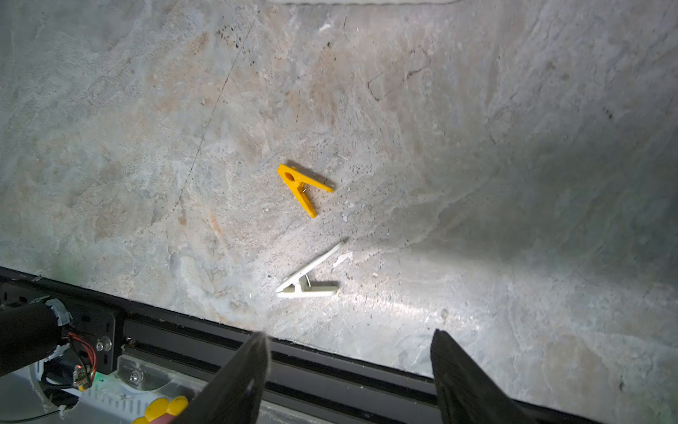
Prompt: Tell me the sideways offset of the white clothespin relative to the end effector.
Response: 50 mm left

Prompt: how far do I still have to push forward to be even with the white clothespin
Response: 110 mm

